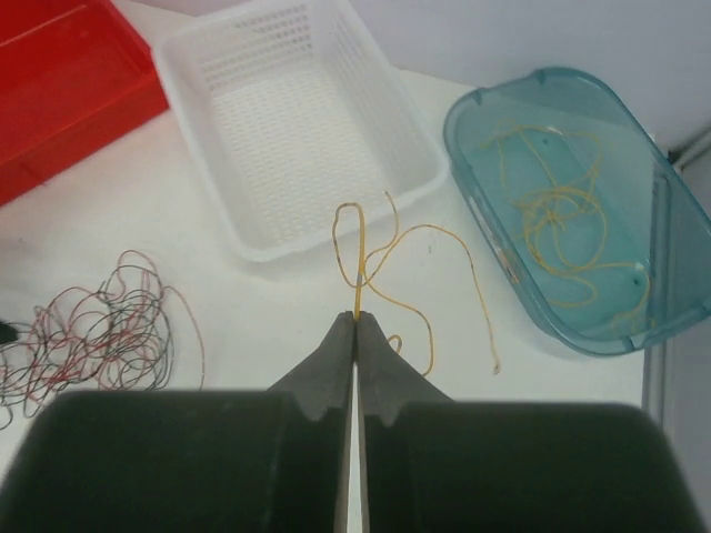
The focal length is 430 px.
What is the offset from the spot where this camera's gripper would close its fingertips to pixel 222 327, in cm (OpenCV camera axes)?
(-16.7, 6.0, 39.1)

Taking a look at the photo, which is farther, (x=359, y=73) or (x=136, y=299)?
(x=359, y=73)

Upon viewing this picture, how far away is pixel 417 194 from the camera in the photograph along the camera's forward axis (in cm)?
49.0

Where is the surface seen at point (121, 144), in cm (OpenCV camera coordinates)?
(-33.9, -17.3, 61.9)

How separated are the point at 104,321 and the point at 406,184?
0.424m

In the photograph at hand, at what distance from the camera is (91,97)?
0.642 m

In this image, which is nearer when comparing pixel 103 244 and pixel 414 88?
pixel 103 244

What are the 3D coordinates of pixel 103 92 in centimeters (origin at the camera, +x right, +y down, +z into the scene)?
(-38.0, -25.9, 64.5)

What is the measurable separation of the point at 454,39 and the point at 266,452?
2.255 feet

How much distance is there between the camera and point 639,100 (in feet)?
2.035

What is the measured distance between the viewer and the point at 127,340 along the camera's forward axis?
52.8cm

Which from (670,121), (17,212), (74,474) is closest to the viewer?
(74,474)

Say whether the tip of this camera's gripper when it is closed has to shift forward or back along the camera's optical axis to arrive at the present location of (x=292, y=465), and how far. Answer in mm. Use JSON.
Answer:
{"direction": "back", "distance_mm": 110}

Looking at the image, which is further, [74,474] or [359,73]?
[359,73]

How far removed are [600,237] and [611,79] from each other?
0.732 feet

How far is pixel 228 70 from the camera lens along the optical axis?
62.3 cm

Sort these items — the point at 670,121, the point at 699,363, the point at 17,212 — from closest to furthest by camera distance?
1. the point at 699,363
2. the point at 17,212
3. the point at 670,121

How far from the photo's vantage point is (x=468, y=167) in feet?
1.750

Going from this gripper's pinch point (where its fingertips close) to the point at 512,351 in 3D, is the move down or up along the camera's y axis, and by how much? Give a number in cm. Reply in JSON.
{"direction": "down", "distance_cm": 9.2}

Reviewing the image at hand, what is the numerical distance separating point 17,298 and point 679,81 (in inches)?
35.88

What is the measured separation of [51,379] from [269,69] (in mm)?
510

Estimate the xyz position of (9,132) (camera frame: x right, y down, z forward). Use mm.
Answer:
(-497, -188, 613)

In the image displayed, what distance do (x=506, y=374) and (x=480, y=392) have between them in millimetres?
40

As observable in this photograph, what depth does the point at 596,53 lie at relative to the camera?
0.573 m

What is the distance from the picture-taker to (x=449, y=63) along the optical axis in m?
0.654

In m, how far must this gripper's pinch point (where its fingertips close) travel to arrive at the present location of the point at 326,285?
0.416

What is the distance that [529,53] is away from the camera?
1.971 feet
